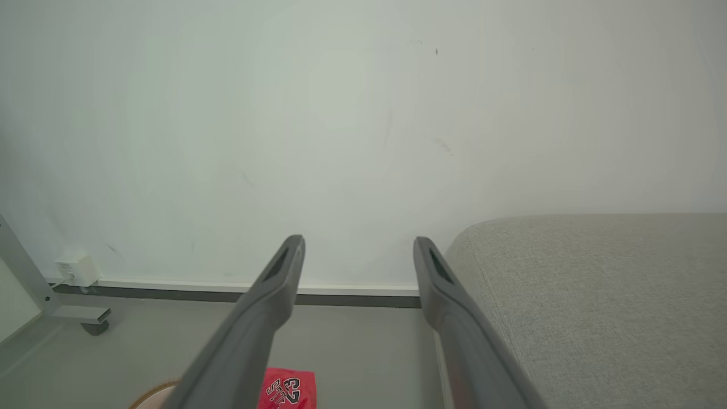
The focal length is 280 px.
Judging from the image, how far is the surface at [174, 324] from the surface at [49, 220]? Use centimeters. Straight line: 48.9cm.
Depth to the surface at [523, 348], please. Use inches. That's 10.2in.
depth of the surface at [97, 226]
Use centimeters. It's roughly 75.8cm from the lens.
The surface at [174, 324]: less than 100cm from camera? Yes.
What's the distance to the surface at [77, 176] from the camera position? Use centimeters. The depth is 68.5cm.
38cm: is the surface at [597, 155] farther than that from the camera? Yes.
